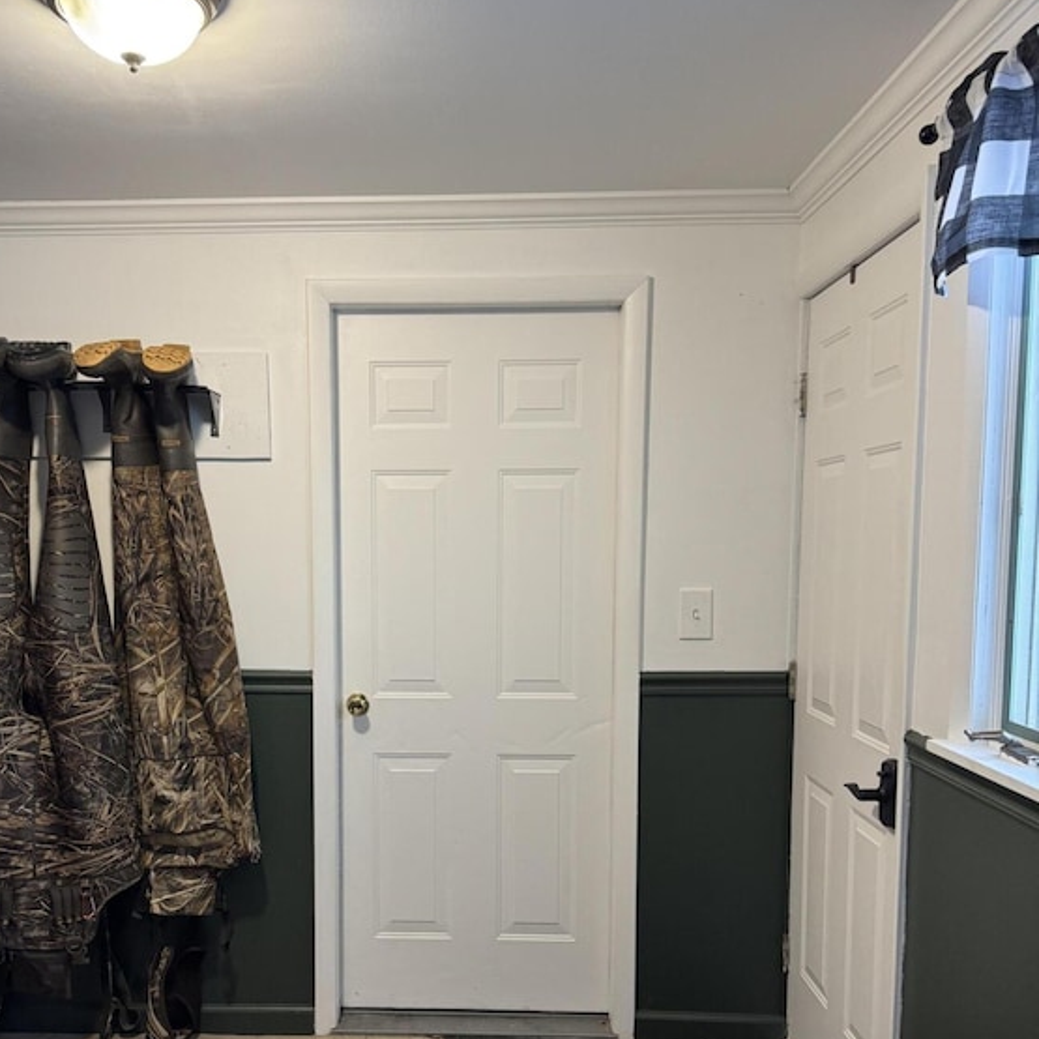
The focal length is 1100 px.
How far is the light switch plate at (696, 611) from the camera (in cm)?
291.2
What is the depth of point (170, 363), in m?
2.773
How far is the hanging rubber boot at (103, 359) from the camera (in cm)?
273.6
